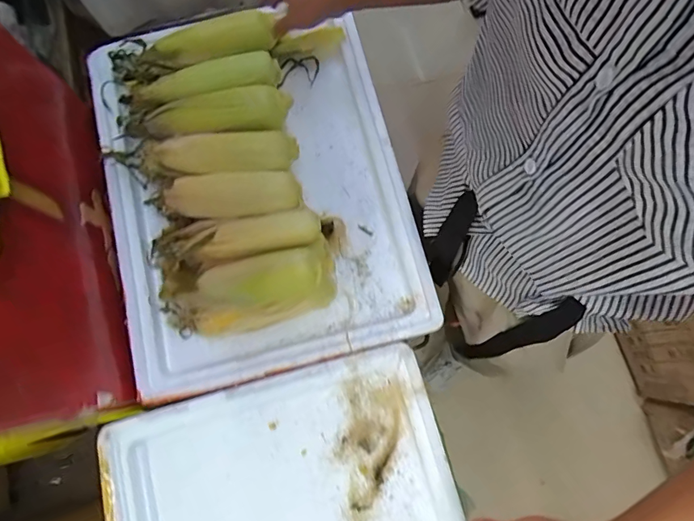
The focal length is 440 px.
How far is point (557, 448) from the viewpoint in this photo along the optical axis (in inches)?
51.68

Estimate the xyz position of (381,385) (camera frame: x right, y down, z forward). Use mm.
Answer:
(49, 177, 627)

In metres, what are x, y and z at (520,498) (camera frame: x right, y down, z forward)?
(0.509, 0.695, 1.288)

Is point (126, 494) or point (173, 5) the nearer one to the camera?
point (126, 494)

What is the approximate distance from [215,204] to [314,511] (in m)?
0.449

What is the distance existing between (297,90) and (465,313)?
454 mm

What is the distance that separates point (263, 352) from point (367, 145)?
0.361m

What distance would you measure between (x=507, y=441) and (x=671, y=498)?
3.435 ft

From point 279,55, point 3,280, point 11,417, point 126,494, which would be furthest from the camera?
point 279,55

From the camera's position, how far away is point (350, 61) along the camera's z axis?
2.334 ft

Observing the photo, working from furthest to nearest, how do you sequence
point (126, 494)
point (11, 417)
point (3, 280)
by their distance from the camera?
point (126, 494)
point (3, 280)
point (11, 417)

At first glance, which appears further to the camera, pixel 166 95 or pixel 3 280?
pixel 166 95

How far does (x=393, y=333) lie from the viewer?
0.628 metres

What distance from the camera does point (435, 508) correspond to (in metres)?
0.588

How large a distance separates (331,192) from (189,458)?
0.440 meters

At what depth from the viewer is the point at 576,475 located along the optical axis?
128.4 cm

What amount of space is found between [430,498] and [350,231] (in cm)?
39.4

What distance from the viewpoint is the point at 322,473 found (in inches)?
23.95

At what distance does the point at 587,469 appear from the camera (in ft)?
4.202

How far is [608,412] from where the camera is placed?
1.305 meters

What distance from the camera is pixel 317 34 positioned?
27.91 inches

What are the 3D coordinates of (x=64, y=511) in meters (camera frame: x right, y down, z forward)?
(-0.786, 0.696, 1.224)

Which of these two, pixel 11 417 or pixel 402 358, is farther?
pixel 402 358
